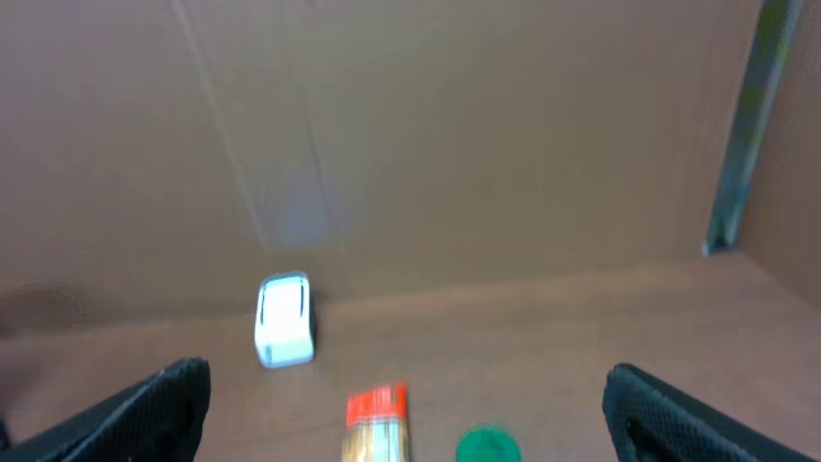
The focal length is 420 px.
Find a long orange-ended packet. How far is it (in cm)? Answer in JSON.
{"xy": [375, 443], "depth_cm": 50.5}
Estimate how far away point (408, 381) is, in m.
0.628
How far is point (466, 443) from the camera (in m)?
0.436
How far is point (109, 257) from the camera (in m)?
0.798
